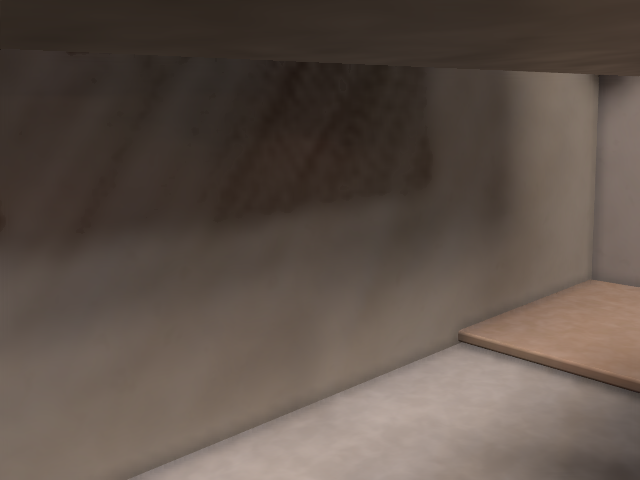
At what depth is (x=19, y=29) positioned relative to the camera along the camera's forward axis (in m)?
0.236

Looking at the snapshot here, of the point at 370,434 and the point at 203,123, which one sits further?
the point at 370,434

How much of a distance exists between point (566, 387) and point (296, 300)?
686 mm

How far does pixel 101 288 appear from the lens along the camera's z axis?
42.69 inches

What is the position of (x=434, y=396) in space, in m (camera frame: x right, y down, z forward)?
(0.271, 0.371, 1.451)

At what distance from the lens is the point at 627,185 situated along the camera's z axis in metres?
2.133

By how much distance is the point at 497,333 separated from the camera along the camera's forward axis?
1.744 m

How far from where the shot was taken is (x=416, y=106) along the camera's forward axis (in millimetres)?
1560

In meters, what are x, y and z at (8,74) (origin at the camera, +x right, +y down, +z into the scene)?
(-0.484, -0.257, 0.952)

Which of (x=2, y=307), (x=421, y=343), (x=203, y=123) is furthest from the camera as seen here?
(x=421, y=343)

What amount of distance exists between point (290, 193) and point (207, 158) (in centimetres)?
21.7

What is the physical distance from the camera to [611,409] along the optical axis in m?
1.348

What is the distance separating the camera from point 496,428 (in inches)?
50.69

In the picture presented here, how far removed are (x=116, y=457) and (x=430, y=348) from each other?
0.897 m

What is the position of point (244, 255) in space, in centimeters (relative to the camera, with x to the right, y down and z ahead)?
(-15.7, 3.2, 127.2)

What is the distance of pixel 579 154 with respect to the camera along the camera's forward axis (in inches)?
83.58

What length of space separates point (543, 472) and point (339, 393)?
52.0 cm

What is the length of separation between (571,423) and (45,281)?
1075mm

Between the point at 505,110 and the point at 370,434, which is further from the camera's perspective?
the point at 505,110

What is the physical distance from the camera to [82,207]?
104.7 centimetres

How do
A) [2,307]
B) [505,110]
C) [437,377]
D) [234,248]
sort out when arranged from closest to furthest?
[2,307]
[234,248]
[437,377]
[505,110]

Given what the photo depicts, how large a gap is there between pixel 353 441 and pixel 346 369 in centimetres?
26.1

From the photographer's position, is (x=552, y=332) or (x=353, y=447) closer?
(x=353, y=447)
